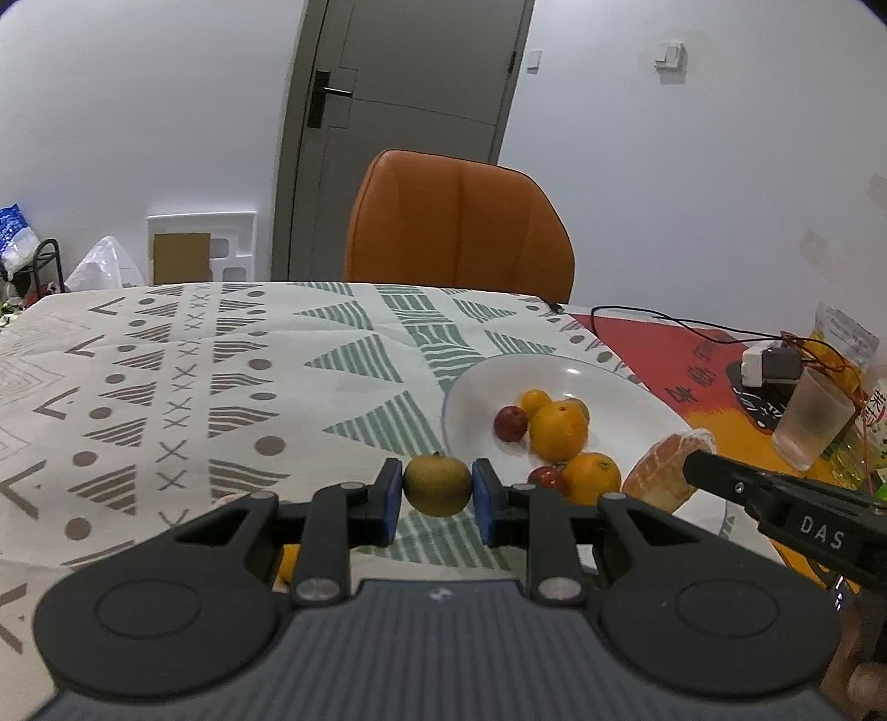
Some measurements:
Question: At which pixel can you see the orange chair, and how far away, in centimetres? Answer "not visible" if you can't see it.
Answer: 458,221, 76cm

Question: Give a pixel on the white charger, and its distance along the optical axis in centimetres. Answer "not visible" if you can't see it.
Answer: 761,362, 47cm

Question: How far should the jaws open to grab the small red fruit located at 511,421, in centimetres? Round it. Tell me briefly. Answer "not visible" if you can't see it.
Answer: Roughly 2cm.

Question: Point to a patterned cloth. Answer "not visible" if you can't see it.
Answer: 194,388

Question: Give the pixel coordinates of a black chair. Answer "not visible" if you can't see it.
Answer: not visible

